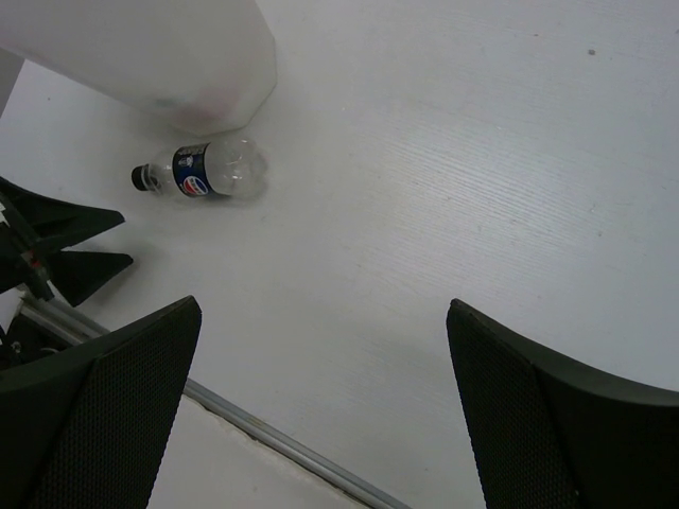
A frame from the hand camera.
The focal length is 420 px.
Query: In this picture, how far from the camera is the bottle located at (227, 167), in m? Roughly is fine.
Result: Approx. 0.48 meters
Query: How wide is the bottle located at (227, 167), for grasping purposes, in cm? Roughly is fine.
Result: Approx. 6 centimeters
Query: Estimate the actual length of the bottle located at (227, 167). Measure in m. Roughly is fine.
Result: Approx. 0.15 meters
